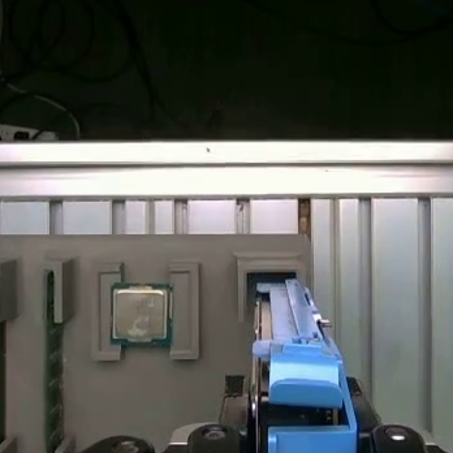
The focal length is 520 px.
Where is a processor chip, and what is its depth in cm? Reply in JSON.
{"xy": [138, 313], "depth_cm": 31.1}
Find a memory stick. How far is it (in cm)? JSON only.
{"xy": [52, 362], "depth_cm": 30.4}
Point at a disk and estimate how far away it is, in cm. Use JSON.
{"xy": [288, 329], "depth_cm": 17.9}
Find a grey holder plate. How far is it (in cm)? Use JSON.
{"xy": [215, 382], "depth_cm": 32.5}
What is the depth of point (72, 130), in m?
1.151
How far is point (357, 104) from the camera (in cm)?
118.1
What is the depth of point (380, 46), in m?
1.181
